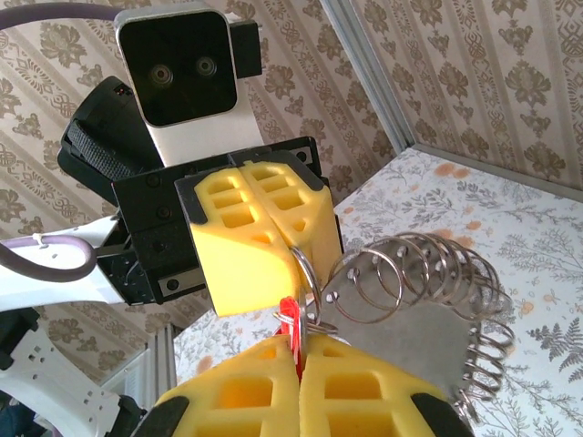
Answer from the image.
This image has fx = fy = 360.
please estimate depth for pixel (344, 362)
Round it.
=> Roughly 7 cm from the viewpoint.
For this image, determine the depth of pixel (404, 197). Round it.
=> About 72 cm from the camera.
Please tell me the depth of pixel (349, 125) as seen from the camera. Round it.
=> 83 cm, roughly.
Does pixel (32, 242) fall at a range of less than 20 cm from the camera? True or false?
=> False.
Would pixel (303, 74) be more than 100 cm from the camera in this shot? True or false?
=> False.
